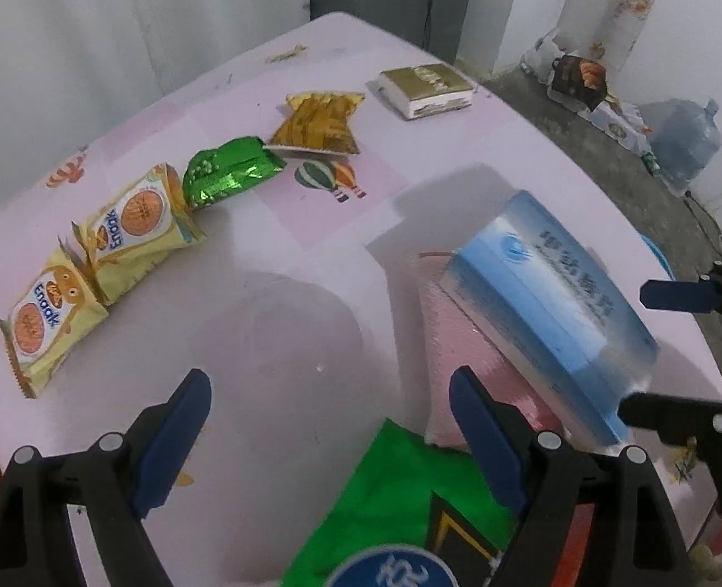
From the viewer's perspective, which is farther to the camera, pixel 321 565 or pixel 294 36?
pixel 294 36

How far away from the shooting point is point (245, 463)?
6.50 inches

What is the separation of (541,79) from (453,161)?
4.565 ft

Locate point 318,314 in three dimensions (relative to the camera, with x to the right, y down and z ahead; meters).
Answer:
(-0.025, 0.012, 0.201)

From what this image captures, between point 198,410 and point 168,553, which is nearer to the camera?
point 198,410

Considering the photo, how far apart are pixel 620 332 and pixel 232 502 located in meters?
0.228

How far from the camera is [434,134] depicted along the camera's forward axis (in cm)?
26.9

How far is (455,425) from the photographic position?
0.161 m

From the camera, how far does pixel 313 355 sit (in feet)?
0.630

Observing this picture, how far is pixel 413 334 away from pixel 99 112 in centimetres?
78.0

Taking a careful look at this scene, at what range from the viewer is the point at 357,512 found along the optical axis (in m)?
0.125

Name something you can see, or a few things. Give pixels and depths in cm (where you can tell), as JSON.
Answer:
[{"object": "green wrapper", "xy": [230, 175], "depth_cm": 21.2}, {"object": "water jug", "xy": [686, 141]}, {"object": "gold wrapper", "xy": [319, 122], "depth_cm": 22.2}, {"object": "pink wrapper", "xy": [475, 340], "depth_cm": 17.0}, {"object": "green chip bag", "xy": [397, 547], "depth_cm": 11.0}]

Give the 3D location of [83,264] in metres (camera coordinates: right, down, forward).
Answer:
(-0.193, -0.019, 0.181)

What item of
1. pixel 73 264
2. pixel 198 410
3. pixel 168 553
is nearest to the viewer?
pixel 198 410

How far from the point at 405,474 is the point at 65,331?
0.755ft

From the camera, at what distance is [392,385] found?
0.188m

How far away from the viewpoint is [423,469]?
0.146 m

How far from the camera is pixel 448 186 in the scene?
9.70 inches
